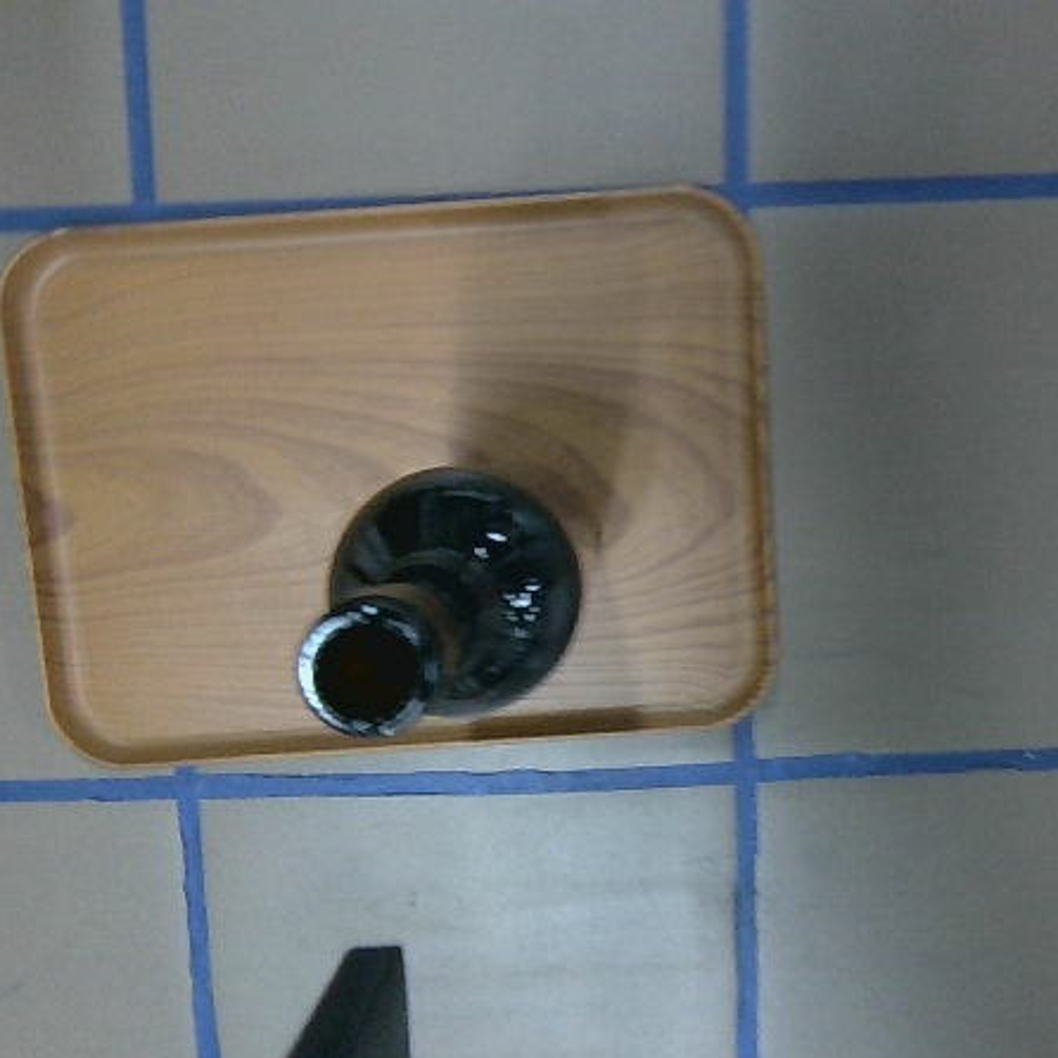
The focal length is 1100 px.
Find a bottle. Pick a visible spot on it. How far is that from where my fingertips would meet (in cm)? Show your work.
Where the fingertips would meet: pixel (734, 967), depth ≈ 16.0 cm
Bottle: pixel (456, 570), depth ≈ 34.4 cm
Forward = object depth − fingertip depth = 34.4 − 16.0 = 18.4 cm
Right of the fingertips ≈ -7.3 cm
Down from the fingertips ≈ -5.7 cm
Straight-line distance = √(forward² + right² + down²) = √(18.4² + (-7.3)² + (-5.7)²) = 20.6 cm
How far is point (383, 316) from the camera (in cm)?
45.2
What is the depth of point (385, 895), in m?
0.484
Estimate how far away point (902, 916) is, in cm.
48.5
